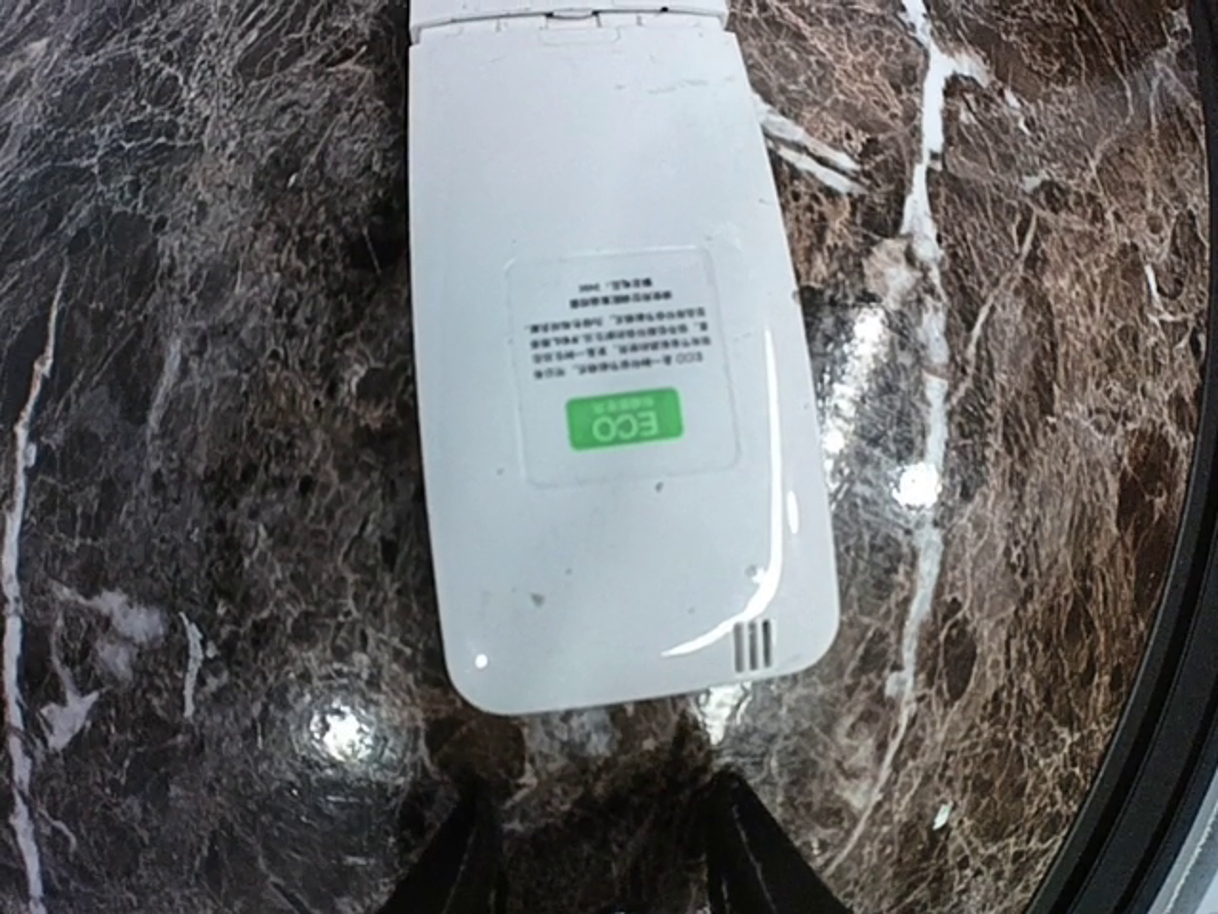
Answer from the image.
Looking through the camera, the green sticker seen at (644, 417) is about 3 inches away.
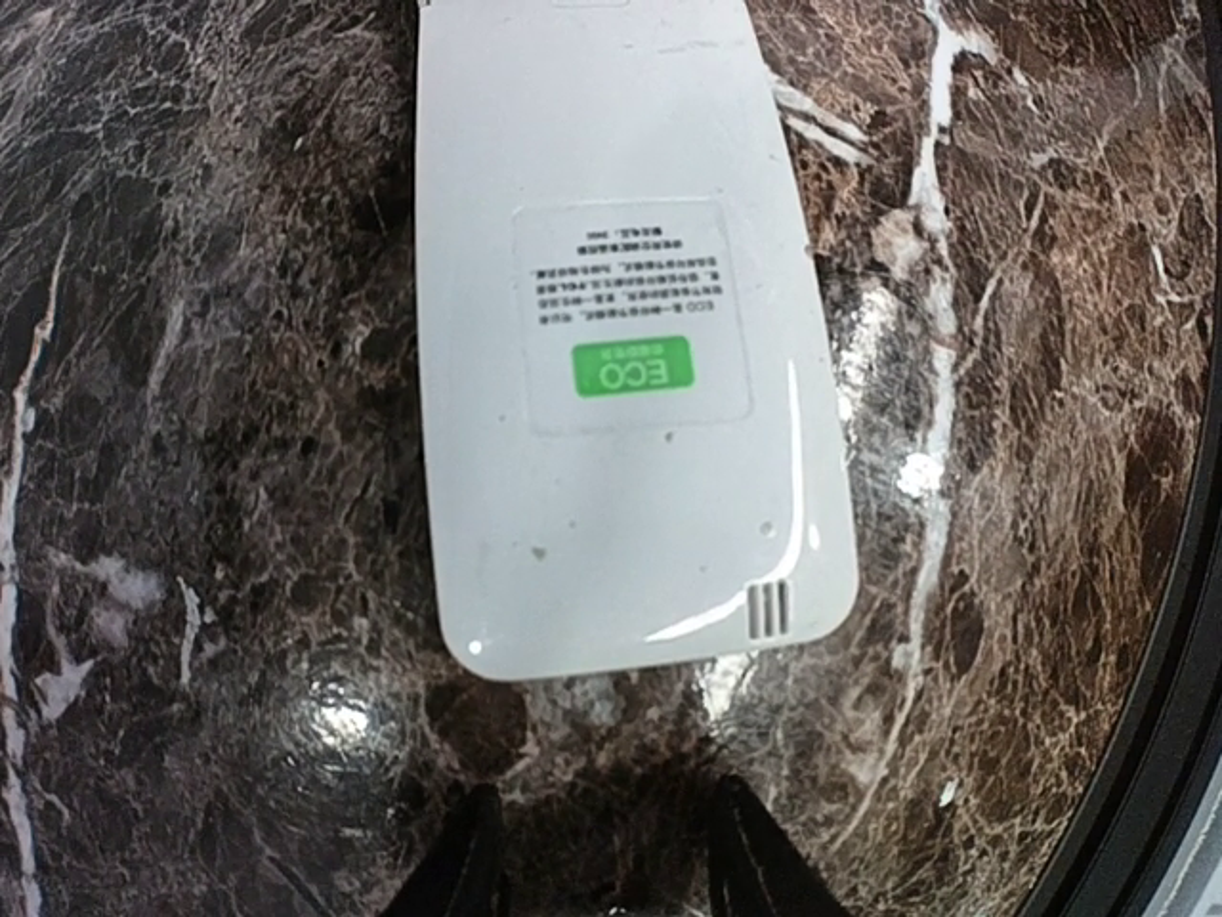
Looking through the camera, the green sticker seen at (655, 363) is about 3 inches away.
